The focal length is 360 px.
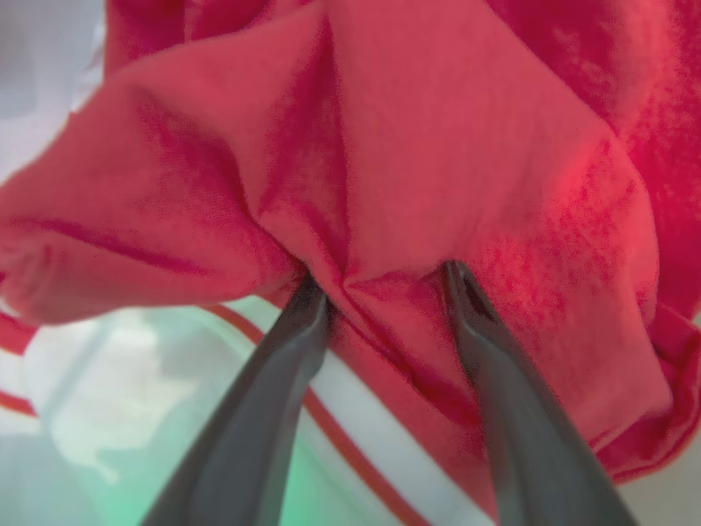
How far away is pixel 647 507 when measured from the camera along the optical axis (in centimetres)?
10.2

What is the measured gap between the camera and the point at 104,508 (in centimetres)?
11.2

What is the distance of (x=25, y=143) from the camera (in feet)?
0.339

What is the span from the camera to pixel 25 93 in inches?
3.68

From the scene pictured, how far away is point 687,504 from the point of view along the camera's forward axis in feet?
0.319

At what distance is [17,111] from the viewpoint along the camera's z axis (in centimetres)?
9.5

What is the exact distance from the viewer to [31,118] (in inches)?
3.93

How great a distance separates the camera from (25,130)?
0.331 feet
